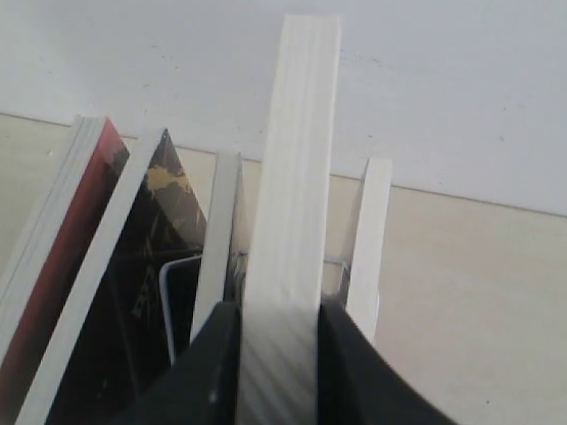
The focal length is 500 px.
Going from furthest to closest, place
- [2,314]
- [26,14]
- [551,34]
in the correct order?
[26,14], [551,34], [2,314]

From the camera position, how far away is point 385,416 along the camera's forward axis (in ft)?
0.218

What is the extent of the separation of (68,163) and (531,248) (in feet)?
1.234

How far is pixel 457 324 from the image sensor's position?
409 mm

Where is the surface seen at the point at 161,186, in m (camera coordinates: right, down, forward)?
(-0.062, -0.013, 0.257)

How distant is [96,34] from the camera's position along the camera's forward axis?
1.278 feet

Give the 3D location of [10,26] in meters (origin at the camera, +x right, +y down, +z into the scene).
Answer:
(-0.218, -0.149, 0.403)

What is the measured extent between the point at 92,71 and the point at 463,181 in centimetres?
33.5

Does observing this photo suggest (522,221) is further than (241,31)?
Yes

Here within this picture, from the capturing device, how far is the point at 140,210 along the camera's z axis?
23.8 cm

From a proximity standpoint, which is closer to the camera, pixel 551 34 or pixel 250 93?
pixel 551 34

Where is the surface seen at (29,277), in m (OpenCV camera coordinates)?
(-0.106, 0.027, 0.212)

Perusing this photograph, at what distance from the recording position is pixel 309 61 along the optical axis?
0.128m

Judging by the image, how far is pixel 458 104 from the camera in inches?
14.45

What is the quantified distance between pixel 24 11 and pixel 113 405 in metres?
0.309

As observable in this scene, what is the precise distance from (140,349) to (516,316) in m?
0.301

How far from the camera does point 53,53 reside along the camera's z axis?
42.2 cm

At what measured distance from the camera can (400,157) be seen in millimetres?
437

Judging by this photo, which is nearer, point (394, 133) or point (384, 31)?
point (384, 31)

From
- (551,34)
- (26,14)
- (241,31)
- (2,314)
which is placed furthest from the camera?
(26,14)

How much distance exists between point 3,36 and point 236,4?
217 millimetres

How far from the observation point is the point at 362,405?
0.224ft

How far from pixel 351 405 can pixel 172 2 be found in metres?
0.332
